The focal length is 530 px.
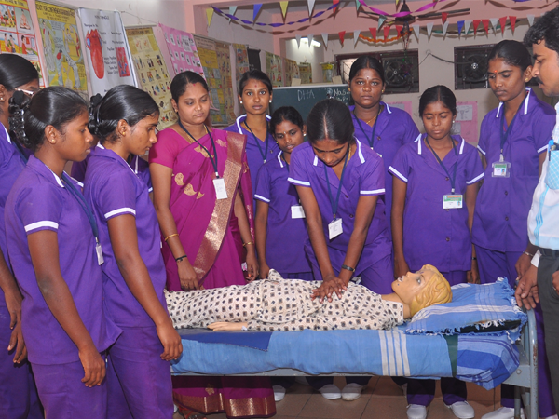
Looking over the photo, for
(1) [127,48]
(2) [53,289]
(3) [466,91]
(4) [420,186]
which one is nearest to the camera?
(2) [53,289]

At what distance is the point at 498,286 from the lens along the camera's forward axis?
2351 millimetres

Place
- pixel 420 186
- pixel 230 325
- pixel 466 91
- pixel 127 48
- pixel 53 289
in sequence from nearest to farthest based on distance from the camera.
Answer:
pixel 53 289 → pixel 230 325 → pixel 420 186 → pixel 127 48 → pixel 466 91

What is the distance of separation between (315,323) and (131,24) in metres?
2.76

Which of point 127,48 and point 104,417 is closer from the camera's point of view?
point 104,417

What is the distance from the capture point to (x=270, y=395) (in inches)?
106

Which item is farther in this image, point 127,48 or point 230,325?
point 127,48

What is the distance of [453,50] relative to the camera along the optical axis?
287 inches

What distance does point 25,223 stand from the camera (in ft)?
5.15

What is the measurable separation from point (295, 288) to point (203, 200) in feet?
2.13

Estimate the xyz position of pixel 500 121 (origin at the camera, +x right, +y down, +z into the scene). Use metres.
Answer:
(1.10, -0.44, 2.60)

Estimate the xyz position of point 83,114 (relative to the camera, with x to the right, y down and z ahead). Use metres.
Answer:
(-0.62, -0.30, 1.70)

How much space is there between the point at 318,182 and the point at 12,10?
5.90 ft

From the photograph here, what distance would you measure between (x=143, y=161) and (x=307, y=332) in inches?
52.0

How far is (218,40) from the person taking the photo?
17.0 feet

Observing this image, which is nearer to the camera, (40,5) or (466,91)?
(40,5)

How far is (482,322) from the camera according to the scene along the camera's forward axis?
195cm

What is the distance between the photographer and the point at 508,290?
7.57 feet

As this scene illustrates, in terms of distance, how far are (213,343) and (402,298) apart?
2.86ft

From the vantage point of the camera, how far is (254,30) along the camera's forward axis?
6.26 metres

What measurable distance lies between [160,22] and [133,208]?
3002 millimetres

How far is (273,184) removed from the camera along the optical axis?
9.68 ft

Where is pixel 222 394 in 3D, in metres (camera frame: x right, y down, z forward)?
(-0.29, 0.93, 2.69)
